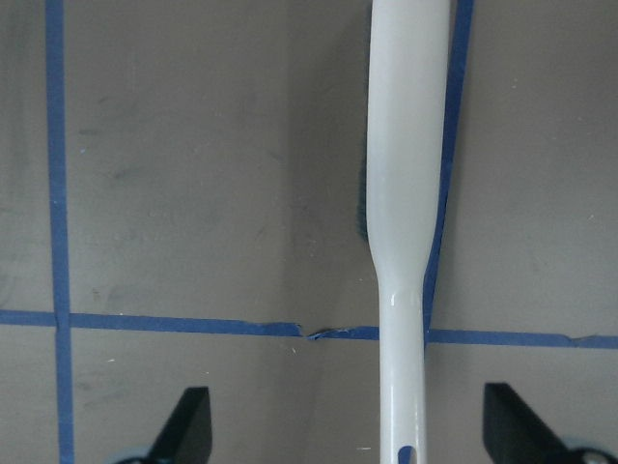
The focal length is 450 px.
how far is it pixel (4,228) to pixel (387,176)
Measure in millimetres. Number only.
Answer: 235
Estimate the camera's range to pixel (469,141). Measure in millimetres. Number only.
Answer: 281
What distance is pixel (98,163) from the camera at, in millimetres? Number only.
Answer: 270
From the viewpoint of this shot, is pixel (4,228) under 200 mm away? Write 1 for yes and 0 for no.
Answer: 0
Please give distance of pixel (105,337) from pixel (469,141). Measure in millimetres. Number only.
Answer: 267
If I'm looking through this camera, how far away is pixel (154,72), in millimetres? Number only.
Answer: 261
